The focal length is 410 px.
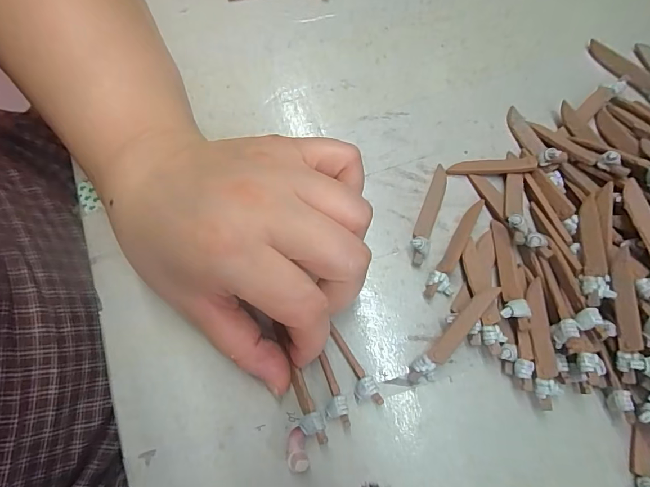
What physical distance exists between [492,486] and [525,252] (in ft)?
0.369

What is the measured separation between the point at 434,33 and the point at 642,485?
0.847 feet

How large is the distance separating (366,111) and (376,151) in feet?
0.089

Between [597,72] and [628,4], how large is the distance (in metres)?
0.059

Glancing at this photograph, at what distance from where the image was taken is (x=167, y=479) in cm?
18.3

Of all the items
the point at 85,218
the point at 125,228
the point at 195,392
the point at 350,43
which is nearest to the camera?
the point at 125,228

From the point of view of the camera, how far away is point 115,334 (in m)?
0.207

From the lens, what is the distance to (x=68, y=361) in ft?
0.907

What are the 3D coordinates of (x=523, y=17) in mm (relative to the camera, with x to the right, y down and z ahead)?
(124, -140, 259)

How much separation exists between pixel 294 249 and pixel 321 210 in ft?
0.063

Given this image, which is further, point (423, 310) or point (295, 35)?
point (295, 35)

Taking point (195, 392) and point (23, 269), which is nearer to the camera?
point (195, 392)

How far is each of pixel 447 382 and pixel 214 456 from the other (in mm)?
115

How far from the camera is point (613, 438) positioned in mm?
182

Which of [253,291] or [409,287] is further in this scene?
[409,287]

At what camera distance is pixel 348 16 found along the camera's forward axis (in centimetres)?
26.5

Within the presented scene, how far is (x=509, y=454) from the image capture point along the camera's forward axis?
0.597 feet

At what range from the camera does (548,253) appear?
198 millimetres

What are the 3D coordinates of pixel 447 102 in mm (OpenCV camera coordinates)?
(72, -82, 241)

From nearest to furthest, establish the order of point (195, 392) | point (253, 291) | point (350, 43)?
point (253, 291)
point (195, 392)
point (350, 43)

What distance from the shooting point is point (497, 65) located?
24.8 centimetres

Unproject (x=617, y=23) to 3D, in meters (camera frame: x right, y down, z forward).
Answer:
(0.179, -0.134, 0.253)

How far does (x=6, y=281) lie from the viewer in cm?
26.6
